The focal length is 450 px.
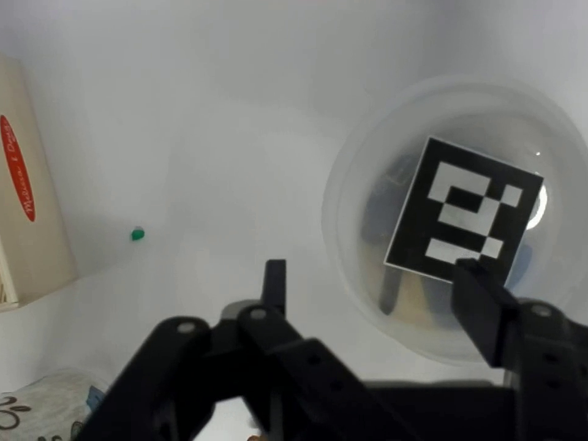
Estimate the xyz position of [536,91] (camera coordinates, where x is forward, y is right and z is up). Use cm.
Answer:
(27.1, 14.5, 7.7)

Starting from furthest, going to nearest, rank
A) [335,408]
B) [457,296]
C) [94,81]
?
[94,81], [457,296], [335,408]

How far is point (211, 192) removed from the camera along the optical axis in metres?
0.271

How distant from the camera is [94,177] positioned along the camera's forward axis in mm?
268

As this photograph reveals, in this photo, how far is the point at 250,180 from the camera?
0.271 metres

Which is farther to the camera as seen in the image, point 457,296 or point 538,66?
point 538,66

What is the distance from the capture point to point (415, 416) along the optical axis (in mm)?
86

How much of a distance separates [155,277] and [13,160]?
0.100 m

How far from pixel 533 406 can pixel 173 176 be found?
0.230 metres

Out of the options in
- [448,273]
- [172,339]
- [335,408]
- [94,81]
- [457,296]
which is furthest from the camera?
[94,81]

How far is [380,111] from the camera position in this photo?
269 mm

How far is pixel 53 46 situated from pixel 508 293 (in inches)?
10.54

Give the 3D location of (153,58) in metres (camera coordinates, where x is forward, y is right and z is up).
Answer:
(0.262, -0.082, 0.094)

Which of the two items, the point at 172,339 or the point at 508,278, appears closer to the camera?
the point at 172,339

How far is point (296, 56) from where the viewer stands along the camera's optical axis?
0.866 ft

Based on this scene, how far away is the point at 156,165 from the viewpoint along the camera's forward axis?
0.269 m

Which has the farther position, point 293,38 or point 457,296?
point 293,38

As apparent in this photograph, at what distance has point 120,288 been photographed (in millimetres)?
276

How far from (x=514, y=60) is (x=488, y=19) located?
2.9 centimetres

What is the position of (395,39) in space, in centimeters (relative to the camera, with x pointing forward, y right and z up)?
(26.5, 5.9, 10.6)

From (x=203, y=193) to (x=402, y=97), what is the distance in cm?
13.3

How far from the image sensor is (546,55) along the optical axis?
0.880ft

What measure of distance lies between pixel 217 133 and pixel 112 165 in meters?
0.066
